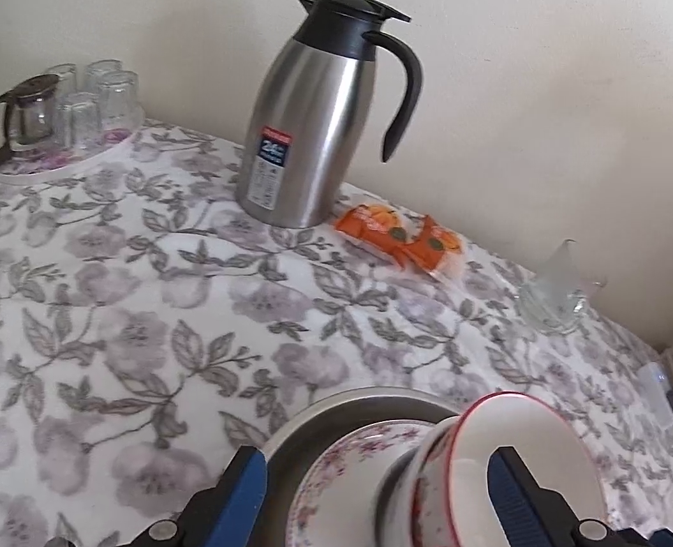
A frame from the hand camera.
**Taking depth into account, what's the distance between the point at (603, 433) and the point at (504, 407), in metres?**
0.352 metres

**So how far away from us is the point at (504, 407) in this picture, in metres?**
0.175 metres

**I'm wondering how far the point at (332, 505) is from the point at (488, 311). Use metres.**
0.337 metres

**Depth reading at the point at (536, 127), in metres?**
0.485 metres

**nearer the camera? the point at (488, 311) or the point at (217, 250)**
the point at (217, 250)

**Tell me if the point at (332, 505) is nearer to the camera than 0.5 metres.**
yes

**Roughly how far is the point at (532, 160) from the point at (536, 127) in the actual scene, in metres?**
0.053 metres

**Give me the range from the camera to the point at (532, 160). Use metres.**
0.516 metres

